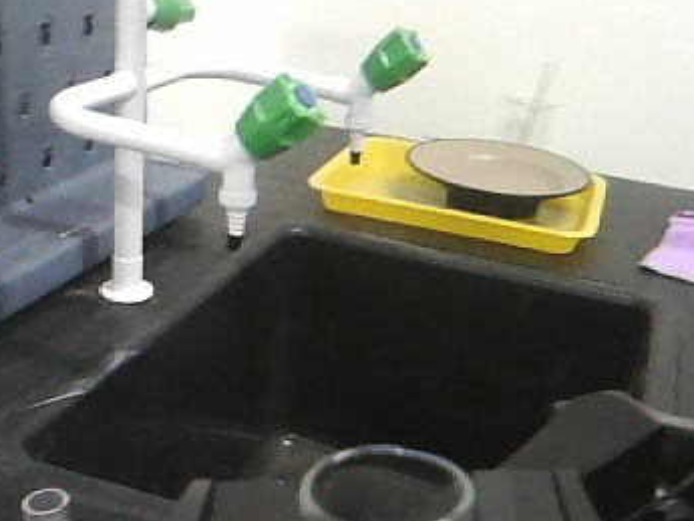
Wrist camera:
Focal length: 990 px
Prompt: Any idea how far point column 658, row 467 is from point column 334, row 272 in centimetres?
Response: Around 84.9 cm

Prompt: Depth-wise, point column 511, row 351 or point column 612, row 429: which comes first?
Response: Point column 612, row 429

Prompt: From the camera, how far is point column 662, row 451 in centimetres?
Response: Around 22.9 cm

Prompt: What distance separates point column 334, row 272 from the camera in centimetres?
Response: Around 107.3 cm

